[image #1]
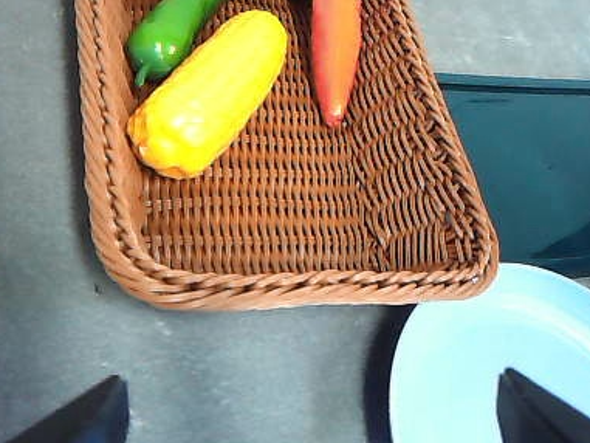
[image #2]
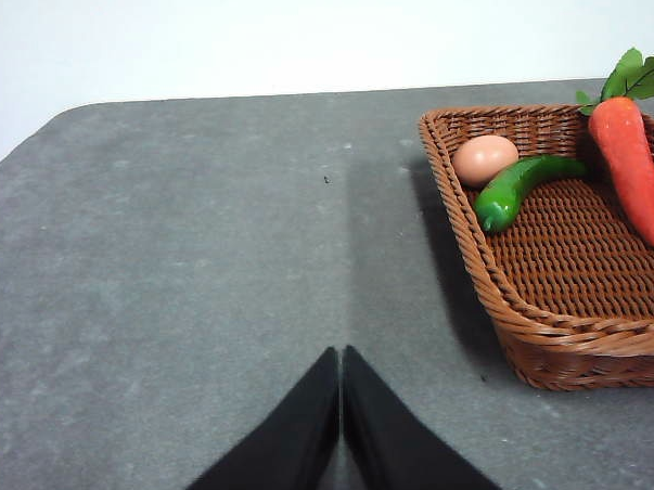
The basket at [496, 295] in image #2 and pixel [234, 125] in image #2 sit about 46.3 cm from each other.
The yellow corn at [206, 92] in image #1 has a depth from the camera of 34.0 cm.
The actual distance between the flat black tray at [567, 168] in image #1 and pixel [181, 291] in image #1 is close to 33.8 cm.
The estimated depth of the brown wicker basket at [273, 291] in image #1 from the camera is 28.9 cm.
